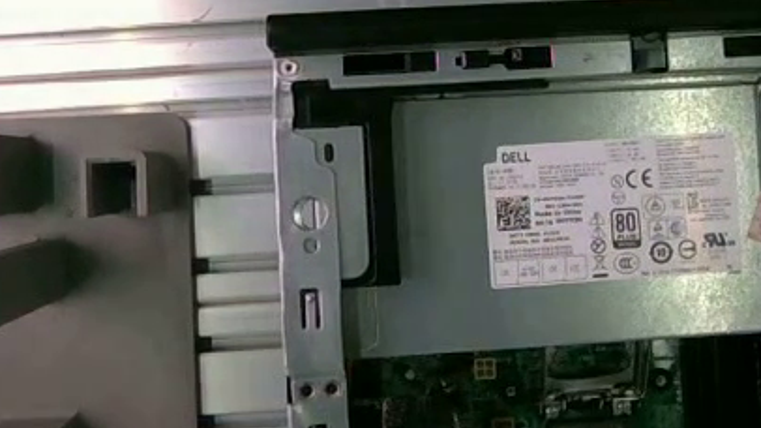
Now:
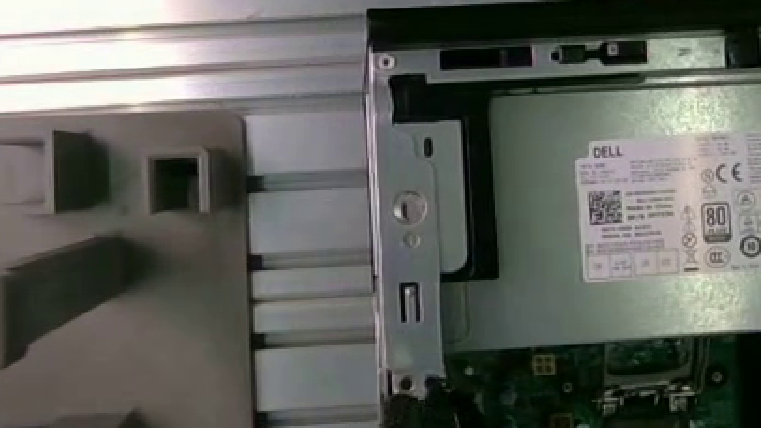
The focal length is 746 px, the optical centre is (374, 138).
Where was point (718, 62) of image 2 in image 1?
[624, 67]
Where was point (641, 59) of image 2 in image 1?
[546, 64]
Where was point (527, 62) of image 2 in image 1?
[431, 68]
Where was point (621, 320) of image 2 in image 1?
[531, 326]
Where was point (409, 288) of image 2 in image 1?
[309, 294]
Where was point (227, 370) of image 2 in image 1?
[170, 373]
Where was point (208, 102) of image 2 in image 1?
[155, 105]
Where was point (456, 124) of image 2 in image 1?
[358, 130]
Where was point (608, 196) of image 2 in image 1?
[516, 201]
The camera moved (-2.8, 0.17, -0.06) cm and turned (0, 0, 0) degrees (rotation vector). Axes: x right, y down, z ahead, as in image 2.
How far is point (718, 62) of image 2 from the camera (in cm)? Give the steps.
Same point in image 1: (624, 67)
Lens distortion: small
Corrected for the turn = (624, 67) rotated by (0, 0, 0) degrees = (624, 67)
Parallax in x = 624 − 718 = -94 px
Pixels from centre = 624 − 374 = 250 px
Depth = (focal length × move right − pixels from centre × move ahead) ÷ parallax = (746 × (-2.8) − 250 × (-0.06)) ÷ (-94) = (-2088.8 − (-15)) ÷ (-94) = -2073.8 ÷ (-94) = 22.1 cm
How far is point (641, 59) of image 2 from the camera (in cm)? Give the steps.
Same point in image 1: (546, 64)
Lens distortion: small
Corrected for the turn = (546, 64) rotated by (0, 0, 0) degrees = (546, 64)
Parallax in x = 546 − 641 = -95 px
Pixels from centre = 546 − 374 = 172 px
Depth = (focal length × move right − pixels from centre × move ahead) ÷ parallax = (746 × (-2.8) − 172 × (-0.06)) ÷ (-95) = (-2088.8 − (-10.32)) ÷ (-95) = -2078.48 ÷ (-95) = 21.9 cm
